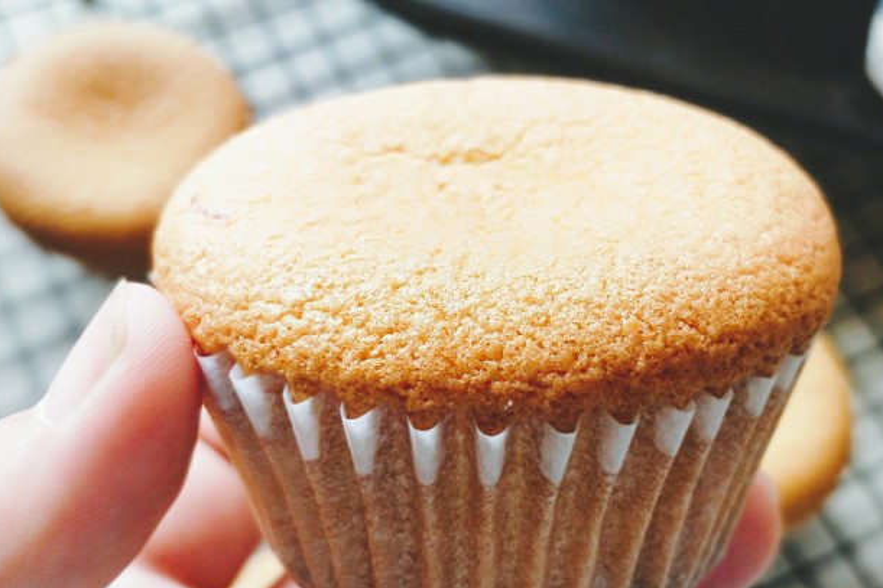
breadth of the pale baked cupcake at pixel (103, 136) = 6.0 cm
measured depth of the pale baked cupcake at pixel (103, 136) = 35.1 cm
